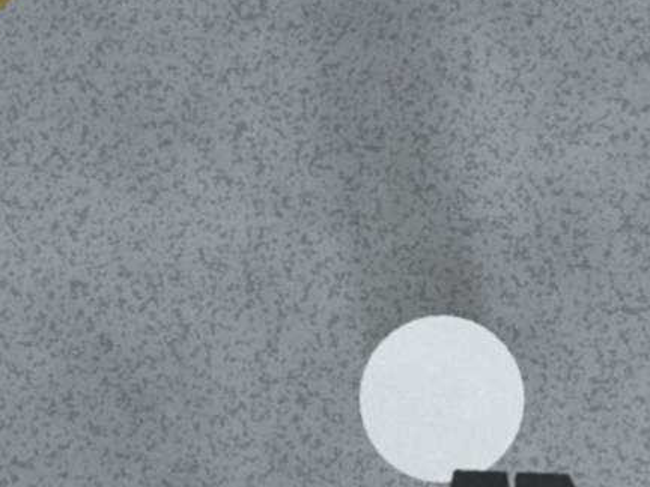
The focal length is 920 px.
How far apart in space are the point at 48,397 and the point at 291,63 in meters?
0.128

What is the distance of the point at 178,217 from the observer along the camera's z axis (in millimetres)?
296

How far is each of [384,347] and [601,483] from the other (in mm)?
109

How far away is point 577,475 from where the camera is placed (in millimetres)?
274

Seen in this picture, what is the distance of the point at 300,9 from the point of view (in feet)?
0.983

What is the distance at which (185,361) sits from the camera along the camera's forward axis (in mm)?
291

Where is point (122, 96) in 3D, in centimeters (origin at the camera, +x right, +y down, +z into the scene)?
(-6.4, -4.7, 30.2)

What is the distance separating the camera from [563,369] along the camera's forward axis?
27.8cm

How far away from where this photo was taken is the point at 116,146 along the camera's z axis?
0.301m

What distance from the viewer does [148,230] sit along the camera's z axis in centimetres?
29.6

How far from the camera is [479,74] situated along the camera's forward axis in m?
0.291

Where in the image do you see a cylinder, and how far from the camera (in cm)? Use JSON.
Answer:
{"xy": [441, 397], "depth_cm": 20.4}

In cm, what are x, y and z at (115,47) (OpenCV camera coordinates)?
(-6.7, -6.3, 30.4)
